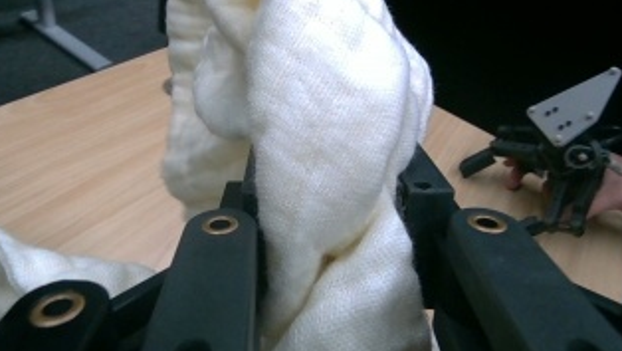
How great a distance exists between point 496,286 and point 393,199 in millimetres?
29

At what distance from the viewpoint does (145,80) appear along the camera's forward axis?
20.29 inches

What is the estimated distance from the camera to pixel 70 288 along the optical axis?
0.062 m

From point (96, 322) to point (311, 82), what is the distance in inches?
2.03

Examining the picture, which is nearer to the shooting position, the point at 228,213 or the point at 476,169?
the point at 228,213

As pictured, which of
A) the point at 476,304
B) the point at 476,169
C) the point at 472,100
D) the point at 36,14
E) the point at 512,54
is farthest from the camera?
the point at 36,14

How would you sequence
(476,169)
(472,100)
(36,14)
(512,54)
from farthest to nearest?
(36,14), (472,100), (512,54), (476,169)

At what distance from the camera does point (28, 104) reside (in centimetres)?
43.9

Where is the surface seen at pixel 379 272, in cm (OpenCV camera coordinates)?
(1.2, 1.8, 7.9)

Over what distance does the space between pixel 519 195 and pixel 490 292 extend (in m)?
0.506

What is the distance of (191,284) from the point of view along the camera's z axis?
62mm

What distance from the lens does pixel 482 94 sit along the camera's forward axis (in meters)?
0.708

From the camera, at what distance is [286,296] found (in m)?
0.081

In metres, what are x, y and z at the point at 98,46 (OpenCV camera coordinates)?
(-0.829, -0.501, 1.632)

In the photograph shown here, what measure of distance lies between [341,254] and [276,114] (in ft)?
0.096

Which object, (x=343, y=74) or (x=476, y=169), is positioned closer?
(x=343, y=74)

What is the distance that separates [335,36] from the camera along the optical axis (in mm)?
80

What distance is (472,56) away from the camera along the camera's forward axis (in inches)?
27.40

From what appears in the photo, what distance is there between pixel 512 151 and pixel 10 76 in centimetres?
161.5

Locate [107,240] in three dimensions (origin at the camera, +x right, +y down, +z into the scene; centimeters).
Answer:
(-16.5, 5.3, 34.5)

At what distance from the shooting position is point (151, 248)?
0.350 metres

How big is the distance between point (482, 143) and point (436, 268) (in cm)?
53.5

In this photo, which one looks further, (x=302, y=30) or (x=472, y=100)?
(x=472, y=100)
